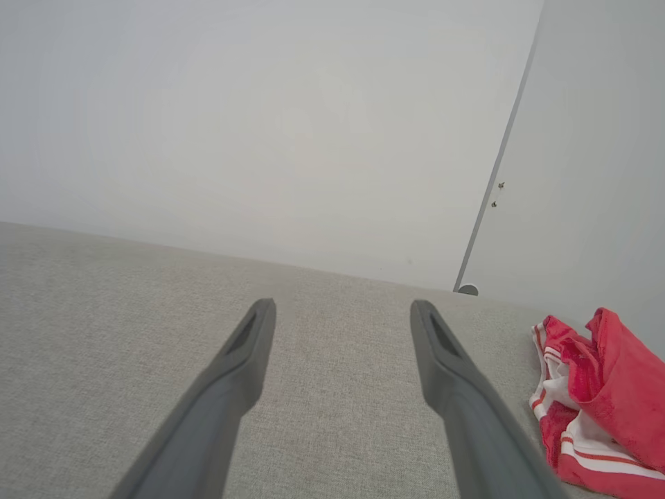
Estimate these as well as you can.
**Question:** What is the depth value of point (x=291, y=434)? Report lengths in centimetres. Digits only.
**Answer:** 23.8

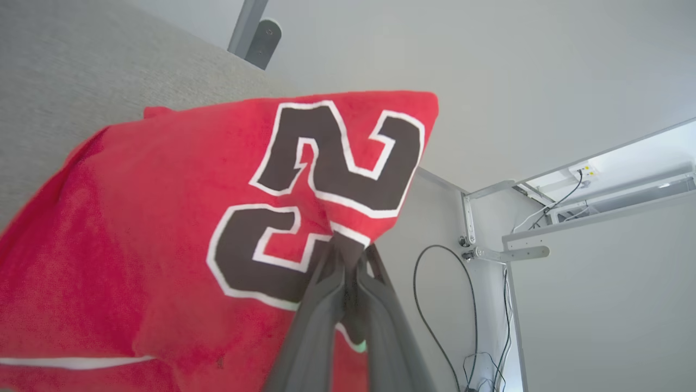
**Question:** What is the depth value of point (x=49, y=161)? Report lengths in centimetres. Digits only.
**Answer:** 17.4

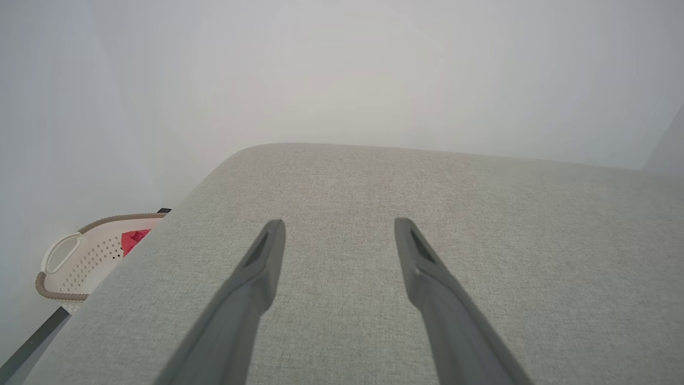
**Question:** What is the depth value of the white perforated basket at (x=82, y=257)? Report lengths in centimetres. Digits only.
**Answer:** 61.8

